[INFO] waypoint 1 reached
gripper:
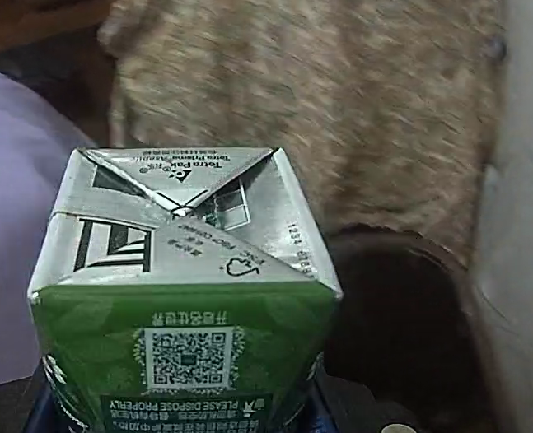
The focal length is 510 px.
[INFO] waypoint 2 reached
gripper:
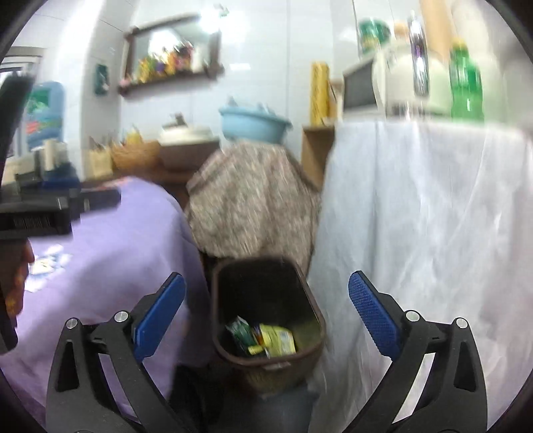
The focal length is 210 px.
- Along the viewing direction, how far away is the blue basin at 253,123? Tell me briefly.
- 79.2 centimetres or so.
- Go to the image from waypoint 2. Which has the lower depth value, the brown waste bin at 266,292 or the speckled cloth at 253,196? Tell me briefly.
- The brown waste bin is closest.
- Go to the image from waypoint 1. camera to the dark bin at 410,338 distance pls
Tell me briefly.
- The camera is 50.0 centimetres from the dark bin at 410,338.
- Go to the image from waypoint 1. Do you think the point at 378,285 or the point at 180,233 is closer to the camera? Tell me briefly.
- the point at 180,233
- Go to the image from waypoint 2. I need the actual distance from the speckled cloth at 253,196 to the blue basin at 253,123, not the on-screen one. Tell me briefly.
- About 30.6 centimetres, straight-line.
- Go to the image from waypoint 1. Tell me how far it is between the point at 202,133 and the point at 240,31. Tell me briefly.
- It comes to 17.1 centimetres.
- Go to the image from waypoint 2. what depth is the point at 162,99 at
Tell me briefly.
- I'd say 104.9 centimetres.
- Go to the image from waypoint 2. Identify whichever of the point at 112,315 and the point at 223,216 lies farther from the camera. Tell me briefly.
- I think the point at 223,216.
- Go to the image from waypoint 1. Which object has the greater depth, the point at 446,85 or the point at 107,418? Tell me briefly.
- I think the point at 446,85.
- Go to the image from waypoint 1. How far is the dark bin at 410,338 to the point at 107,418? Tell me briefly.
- About 46.0 centimetres apart.
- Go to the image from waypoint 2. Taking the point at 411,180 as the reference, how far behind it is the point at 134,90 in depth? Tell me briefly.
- Roughly 75.5 centimetres.
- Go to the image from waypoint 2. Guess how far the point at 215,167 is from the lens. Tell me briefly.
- The point at 215,167 sits about 78.0 centimetres away.
